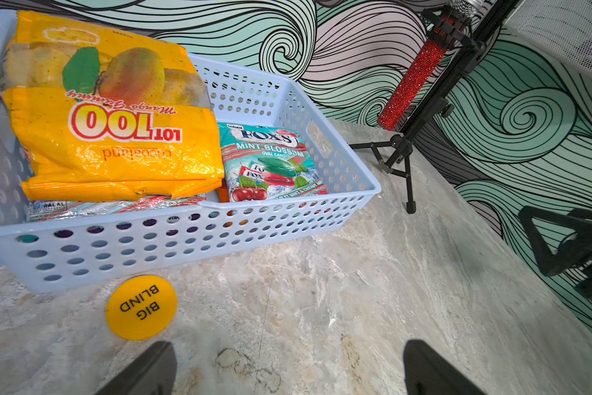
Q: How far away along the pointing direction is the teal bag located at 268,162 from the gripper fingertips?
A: about 236 mm
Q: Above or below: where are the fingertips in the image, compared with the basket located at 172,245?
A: below
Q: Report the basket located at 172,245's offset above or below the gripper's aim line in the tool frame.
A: down: 21 mm
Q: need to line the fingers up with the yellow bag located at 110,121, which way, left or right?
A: left
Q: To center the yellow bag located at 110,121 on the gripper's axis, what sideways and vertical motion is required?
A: left: 130 mm and up: 67 mm
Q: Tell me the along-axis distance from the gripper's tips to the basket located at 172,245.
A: about 104 mm
